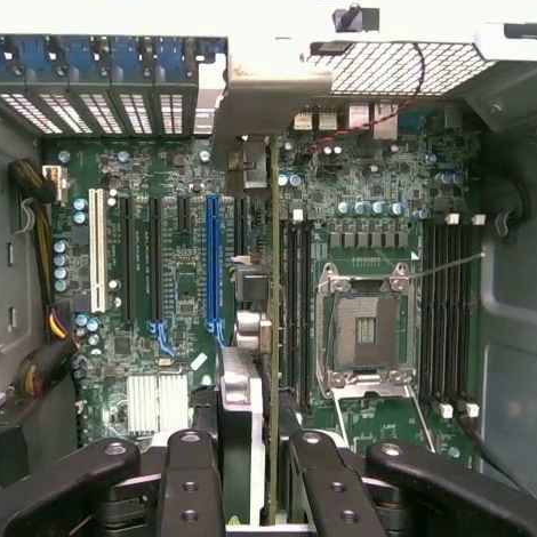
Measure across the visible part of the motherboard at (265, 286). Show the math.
Actual size ≈ 31.7 cm
Edges: (55, 286), (477, 288)
Apparent size = √((477 - 55)² + (288 - 286)²) = 422 px
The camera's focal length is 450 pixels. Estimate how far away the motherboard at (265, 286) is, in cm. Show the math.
Depth = focal length × actual size / apparent size = 450 × 31.7 / 422 = 33.8 cm
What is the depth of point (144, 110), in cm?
25.9
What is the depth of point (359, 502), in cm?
7.9
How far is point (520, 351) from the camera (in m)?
0.309
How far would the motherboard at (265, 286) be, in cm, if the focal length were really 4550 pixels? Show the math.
Depth = focal length × actual size / apparent size = 4550 × 31.7 / 422 = 341.8 cm
